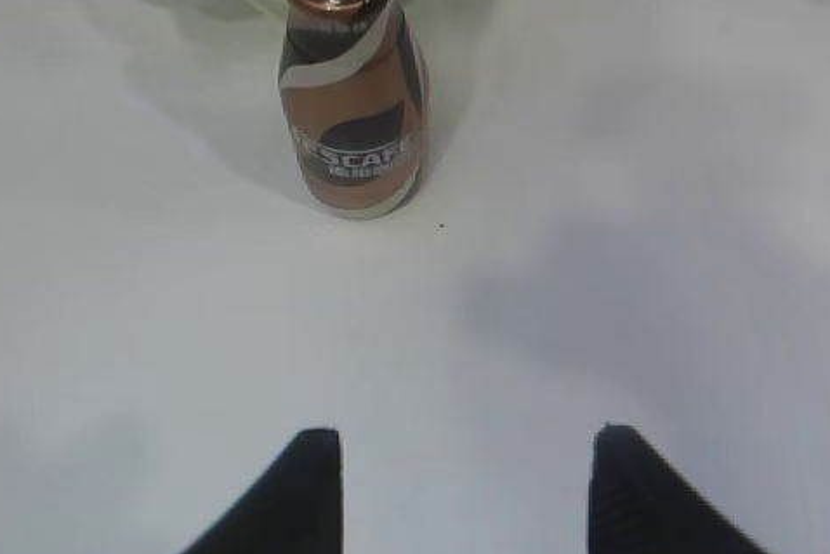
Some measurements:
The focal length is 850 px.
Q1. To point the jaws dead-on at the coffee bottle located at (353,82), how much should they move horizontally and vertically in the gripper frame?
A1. Left: 1.4 in, then up: 1.0 in

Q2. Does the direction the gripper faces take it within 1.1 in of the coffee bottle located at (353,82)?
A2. Nope

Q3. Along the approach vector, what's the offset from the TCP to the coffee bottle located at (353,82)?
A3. 7.6 in

